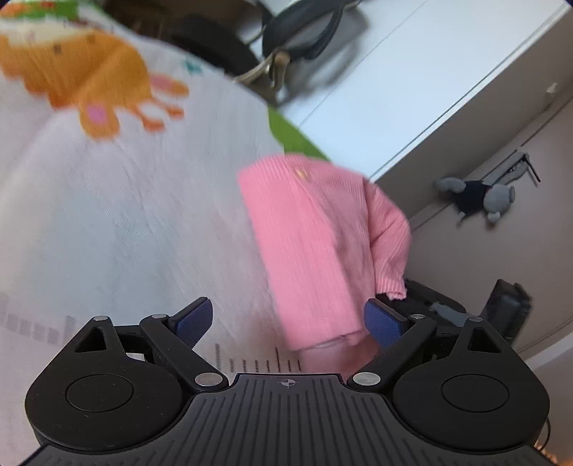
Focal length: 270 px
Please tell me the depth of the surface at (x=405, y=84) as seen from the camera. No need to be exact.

64 cm

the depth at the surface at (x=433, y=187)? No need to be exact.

93 cm

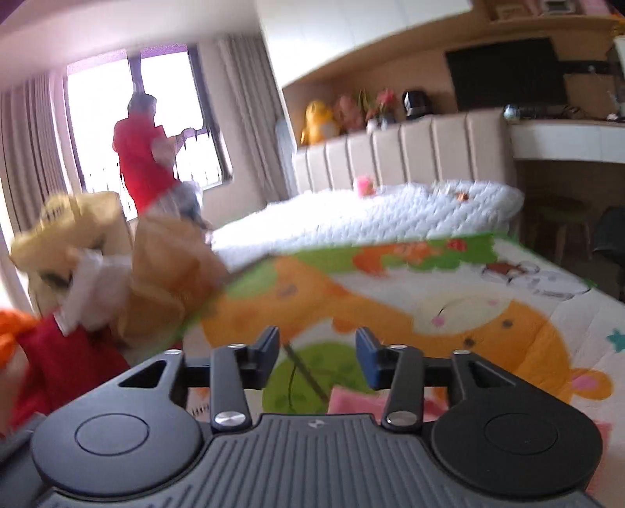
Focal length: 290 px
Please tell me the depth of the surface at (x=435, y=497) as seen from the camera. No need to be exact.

3 cm

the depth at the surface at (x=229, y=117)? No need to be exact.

233 cm

